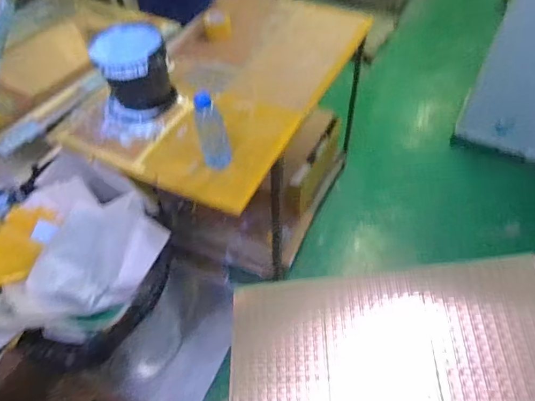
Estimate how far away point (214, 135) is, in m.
0.944
